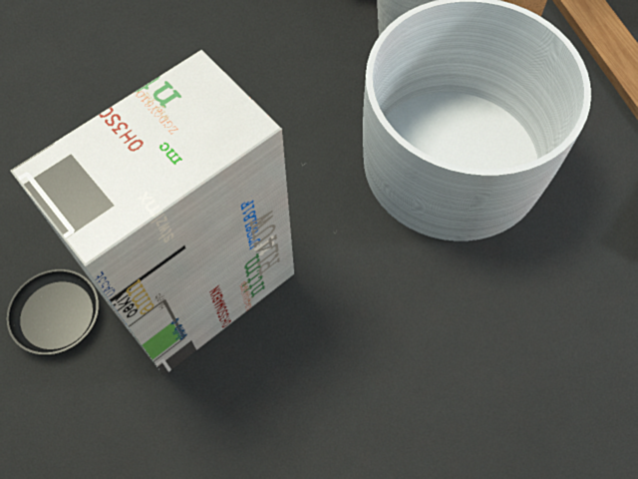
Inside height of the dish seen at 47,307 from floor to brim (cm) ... 0.7 cm
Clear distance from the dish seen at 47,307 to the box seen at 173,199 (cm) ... 0.5 cm
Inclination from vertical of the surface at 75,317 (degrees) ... 90°
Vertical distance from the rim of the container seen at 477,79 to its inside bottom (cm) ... 9.0 cm
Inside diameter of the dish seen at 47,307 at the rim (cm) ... 5.6 cm
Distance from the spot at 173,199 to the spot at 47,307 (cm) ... 20.2 cm
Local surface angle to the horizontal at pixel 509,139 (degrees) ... 0°
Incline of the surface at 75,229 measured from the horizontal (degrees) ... 0°
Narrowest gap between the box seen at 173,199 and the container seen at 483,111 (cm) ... 7.7 cm
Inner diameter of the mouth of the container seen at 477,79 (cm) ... 12.9 cm
